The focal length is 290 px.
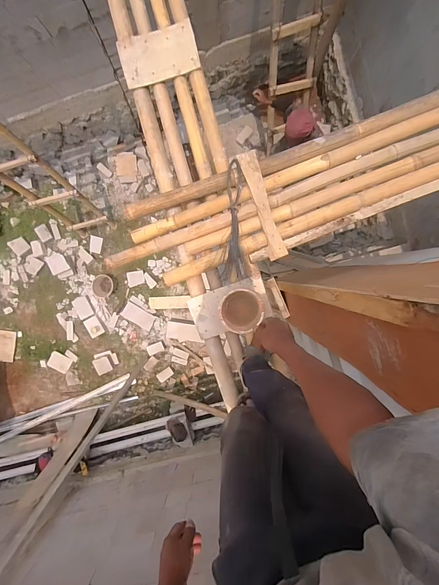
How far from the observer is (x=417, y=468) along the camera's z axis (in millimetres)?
236

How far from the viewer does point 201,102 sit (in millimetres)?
1105

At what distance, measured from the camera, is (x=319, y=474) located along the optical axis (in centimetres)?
56.8

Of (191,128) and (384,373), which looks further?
(191,128)

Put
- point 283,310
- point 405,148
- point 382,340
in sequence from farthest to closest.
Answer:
point 283,310
point 405,148
point 382,340

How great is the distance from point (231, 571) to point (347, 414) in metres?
0.317

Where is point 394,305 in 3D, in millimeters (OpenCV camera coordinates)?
(350, 25, 579)

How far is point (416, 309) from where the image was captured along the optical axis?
513 mm

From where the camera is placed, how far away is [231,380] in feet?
3.944

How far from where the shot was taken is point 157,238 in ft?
3.621

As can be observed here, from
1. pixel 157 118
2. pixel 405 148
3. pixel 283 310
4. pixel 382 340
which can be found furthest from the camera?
pixel 283 310

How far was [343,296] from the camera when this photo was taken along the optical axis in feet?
2.797

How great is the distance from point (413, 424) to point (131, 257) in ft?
3.300

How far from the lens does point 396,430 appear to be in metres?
0.295

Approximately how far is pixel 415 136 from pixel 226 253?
2.583ft

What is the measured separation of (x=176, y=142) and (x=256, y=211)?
1.395 feet

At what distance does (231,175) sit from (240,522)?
0.998 meters

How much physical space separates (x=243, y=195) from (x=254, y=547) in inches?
38.42

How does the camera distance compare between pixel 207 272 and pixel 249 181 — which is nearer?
pixel 249 181

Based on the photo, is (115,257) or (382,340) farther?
(115,257)

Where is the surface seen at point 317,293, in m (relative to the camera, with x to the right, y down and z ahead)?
(0.377, 0.004, 1.121)

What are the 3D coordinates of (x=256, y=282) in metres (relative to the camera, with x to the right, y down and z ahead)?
(0.146, -0.038, 1.140)

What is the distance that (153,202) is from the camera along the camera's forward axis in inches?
42.36
